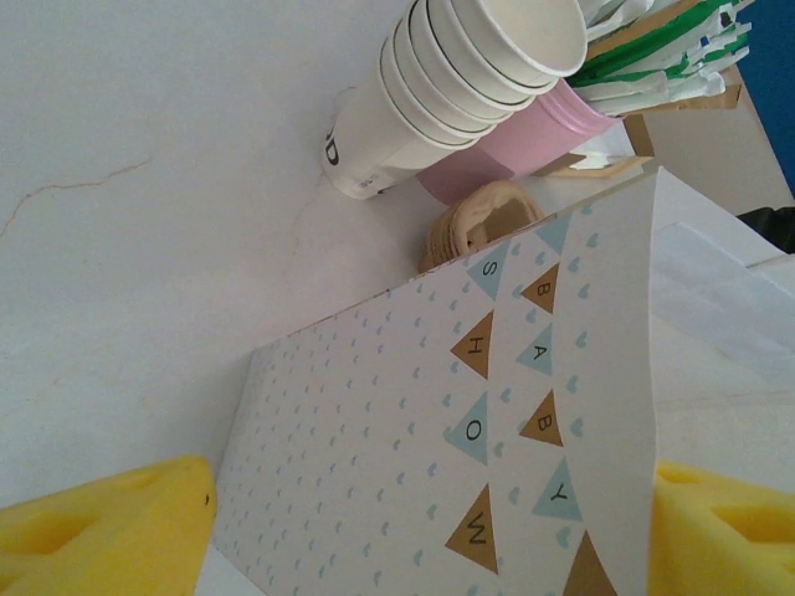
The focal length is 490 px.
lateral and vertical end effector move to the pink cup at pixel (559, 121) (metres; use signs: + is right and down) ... (0.109, -0.036)
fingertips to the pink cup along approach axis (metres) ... 0.290
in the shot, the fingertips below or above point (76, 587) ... above
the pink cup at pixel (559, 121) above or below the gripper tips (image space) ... above
